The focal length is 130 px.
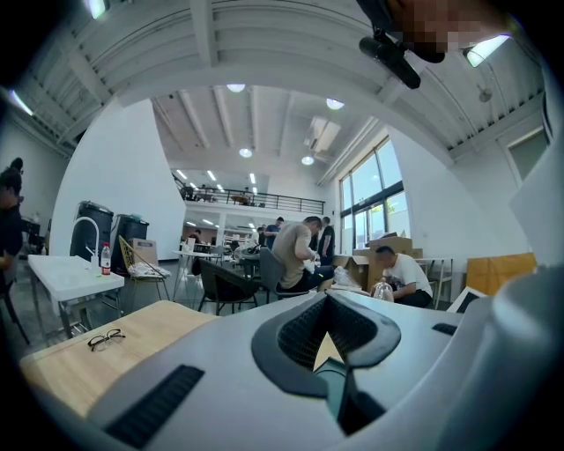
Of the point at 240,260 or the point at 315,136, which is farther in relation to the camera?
the point at 315,136

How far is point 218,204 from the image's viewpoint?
5747 millimetres

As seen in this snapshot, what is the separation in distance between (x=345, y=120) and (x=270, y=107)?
2883 millimetres

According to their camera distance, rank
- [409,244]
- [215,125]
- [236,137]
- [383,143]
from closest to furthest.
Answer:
1. [409,244]
2. [383,143]
3. [215,125]
4. [236,137]

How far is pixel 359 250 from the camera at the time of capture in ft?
7.83

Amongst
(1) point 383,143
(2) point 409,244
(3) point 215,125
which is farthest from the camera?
(3) point 215,125

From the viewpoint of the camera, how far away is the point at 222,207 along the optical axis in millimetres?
5788

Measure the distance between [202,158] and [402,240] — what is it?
834.2 centimetres

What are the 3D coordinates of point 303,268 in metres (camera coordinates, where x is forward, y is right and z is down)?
(1.191, 0.165, 0.394)

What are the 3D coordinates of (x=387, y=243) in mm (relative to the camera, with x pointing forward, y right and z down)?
(1674, 1491, 263)

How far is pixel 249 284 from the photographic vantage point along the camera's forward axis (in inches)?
36.12

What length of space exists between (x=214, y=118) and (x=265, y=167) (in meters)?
3.31

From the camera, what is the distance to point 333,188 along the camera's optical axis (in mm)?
5984

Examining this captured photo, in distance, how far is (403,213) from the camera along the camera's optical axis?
2.67m

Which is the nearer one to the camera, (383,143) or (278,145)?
(383,143)

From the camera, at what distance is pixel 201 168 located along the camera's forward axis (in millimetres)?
5880

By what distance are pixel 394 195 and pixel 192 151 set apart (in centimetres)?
909.2

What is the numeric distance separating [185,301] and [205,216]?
5.71m

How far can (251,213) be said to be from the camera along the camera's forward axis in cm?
603.9

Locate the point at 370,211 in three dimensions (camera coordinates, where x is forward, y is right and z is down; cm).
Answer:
(390.5, 276.1, -45.1)

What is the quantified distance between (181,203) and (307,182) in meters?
5.70

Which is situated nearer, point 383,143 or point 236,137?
point 383,143

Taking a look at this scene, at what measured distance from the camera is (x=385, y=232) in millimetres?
3177
